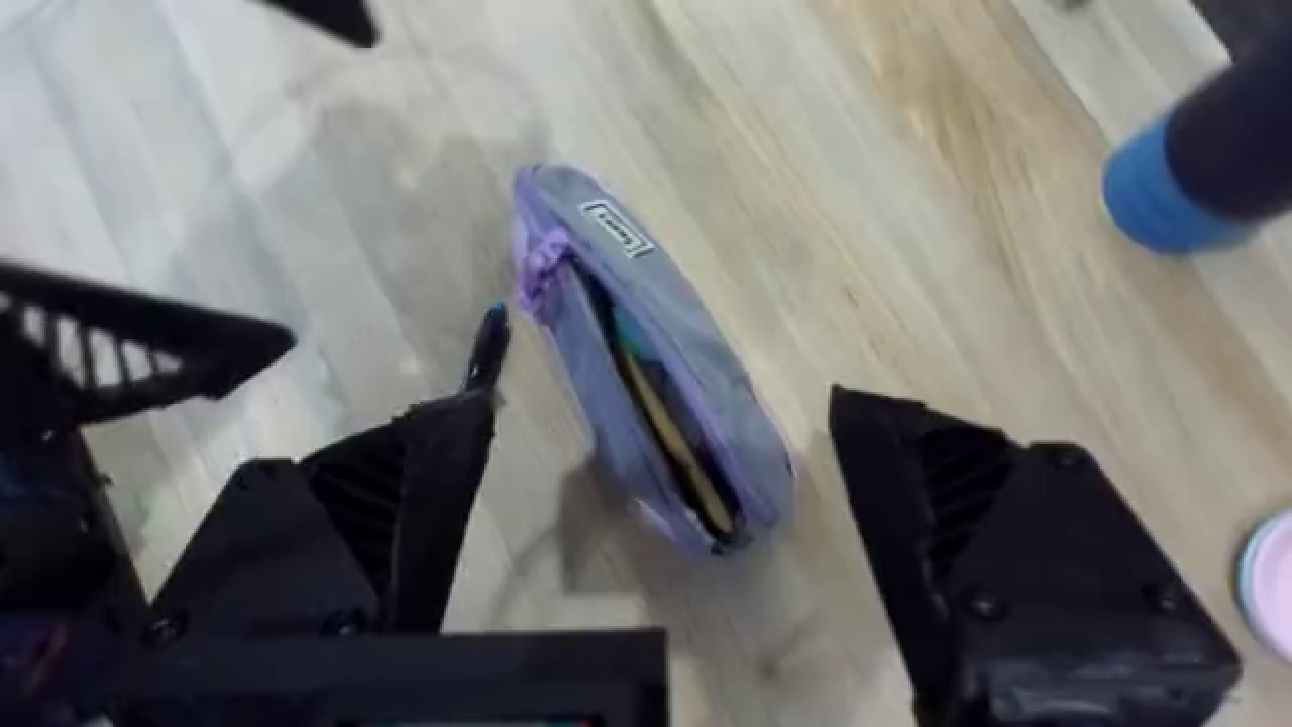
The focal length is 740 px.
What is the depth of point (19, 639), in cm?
39.0
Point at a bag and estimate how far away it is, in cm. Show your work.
Position in the image: (689, 447)
Edge pixels: (542, 166), (739, 546)
Span in pixels = √((739 - 542)² + (546 - 166)²) = 428 px
True span ≈ 21.7 cm
Depth = focal length × true span / span in pixels = 740 × 21.7 / 428 = 37.5 cm
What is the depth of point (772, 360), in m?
0.417
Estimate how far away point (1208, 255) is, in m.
0.409
